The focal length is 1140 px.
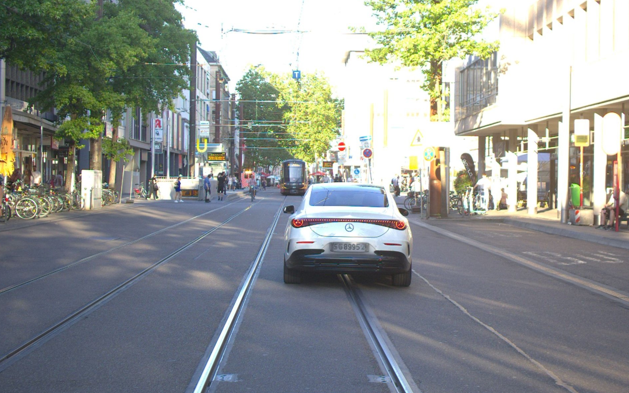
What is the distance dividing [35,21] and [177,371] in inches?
914

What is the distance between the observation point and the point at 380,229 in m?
15.1

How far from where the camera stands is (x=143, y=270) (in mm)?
18475

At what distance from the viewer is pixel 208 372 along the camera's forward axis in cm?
881

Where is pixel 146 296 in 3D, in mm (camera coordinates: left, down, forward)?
(2151, 1272, 14583)

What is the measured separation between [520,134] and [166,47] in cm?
1731

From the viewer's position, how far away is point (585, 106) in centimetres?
3918

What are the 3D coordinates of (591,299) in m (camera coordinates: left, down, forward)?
(-3.88, 1.43, 15.91)

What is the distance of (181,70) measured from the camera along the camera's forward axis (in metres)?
54.5

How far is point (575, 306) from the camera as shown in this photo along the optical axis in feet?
48.1

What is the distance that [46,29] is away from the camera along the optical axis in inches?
1209

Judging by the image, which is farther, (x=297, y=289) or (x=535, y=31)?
(x=535, y=31)

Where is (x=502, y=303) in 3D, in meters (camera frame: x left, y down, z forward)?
(-2.42, 1.37, 14.67)

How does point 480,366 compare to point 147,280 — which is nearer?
point 480,366

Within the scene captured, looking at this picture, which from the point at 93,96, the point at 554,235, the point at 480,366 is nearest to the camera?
the point at 480,366

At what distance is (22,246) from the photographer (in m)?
23.0

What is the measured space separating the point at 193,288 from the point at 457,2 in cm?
3066

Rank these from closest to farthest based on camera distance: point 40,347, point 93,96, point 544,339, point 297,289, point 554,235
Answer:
1. point 40,347
2. point 544,339
3. point 297,289
4. point 554,235
5. point 93,96

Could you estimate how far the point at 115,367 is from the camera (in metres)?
9.08

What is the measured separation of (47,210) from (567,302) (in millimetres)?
23864

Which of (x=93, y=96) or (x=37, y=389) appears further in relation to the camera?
(x=93, y=96)

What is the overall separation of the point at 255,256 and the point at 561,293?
24.1 feet

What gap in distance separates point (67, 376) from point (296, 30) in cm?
4136
